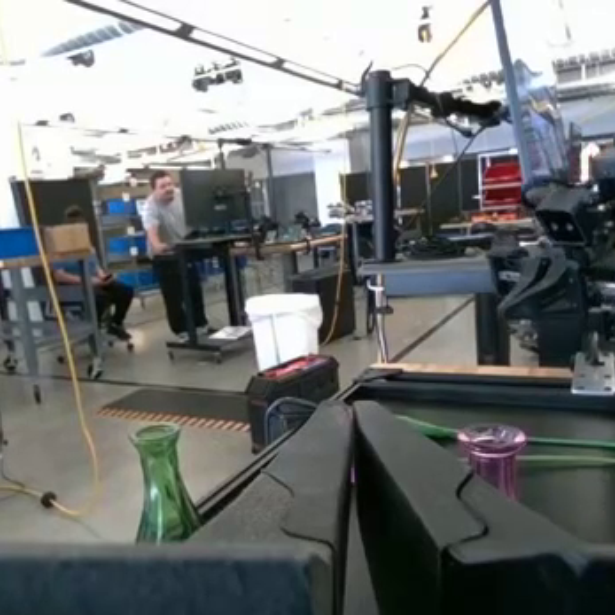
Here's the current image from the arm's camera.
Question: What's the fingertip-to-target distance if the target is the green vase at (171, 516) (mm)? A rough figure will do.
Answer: 330

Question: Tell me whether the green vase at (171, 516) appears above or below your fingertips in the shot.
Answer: below

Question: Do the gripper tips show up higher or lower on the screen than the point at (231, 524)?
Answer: higher

